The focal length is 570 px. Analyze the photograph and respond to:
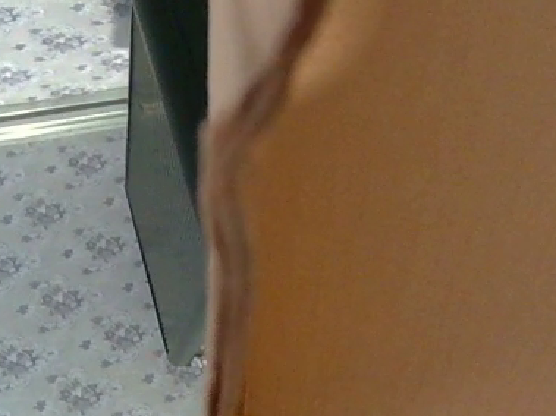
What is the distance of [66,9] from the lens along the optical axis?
22.32 inches

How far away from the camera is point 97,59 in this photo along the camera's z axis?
26.19 inches

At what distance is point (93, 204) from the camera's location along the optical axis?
0.726 meters

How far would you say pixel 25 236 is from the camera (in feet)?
2.261

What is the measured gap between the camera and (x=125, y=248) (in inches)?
28.32

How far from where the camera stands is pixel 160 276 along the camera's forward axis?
47.5 centimetres

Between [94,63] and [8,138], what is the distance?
0.159 metres

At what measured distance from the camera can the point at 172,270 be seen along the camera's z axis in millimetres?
411

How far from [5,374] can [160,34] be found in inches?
19.38

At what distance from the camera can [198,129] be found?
311 mm

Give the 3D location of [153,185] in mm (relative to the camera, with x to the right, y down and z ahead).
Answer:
(-91, -16, 411)

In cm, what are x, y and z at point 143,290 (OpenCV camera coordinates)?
(-17.1, 10.5, 70.9)

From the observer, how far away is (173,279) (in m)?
0.412

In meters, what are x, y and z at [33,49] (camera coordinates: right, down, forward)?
(-0.268, -0.175, 0.609)
